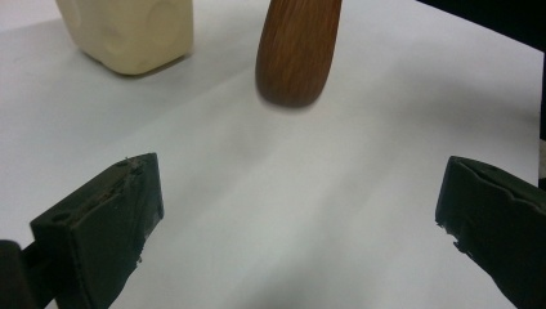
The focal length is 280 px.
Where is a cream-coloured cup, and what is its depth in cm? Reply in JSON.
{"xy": [133, 34], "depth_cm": 20.2}
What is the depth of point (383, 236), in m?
0.17
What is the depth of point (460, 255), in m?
0.17
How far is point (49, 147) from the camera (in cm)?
17.7
